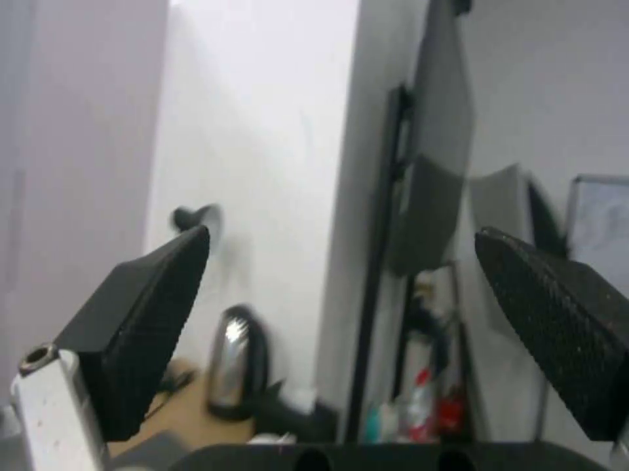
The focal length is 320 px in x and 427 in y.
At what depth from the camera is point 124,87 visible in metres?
1.122

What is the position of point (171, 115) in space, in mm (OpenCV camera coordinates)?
(-553, -340, 1209)

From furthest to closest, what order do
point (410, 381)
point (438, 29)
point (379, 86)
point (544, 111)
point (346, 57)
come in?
1. point (544, 111)
2. point (410, 381)
3. point (379, 86)
4. point (346, 57)
5. point (438, 29)

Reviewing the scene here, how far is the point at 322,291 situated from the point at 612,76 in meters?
2.319

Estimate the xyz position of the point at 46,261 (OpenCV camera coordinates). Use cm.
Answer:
(-92.6, 7.3, 107.8)

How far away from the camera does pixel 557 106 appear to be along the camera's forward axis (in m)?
2.137

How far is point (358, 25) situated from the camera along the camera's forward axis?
81.1cm

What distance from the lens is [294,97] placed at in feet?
2.940

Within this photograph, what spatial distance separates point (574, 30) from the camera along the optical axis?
81.88 inches

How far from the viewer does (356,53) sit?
0.821 metres

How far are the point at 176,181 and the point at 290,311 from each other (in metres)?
0.618

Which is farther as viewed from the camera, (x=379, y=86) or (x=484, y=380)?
(x=484, y=380)

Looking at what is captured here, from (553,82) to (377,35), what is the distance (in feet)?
6.316

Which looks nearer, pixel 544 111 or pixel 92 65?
pixel 92 65

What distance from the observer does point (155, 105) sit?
1206mm

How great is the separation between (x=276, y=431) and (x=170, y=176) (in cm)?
82.0

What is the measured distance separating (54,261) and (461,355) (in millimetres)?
2545

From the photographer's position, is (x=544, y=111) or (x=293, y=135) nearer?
(x=293, y=135)

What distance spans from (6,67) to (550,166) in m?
2.802

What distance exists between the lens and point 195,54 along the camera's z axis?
1.139 meters

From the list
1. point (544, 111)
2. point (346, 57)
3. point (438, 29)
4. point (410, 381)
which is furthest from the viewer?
point (544, 111)

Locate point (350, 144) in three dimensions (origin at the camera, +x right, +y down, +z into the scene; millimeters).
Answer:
(91, -182, 861)

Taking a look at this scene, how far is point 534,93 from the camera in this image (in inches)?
86.91
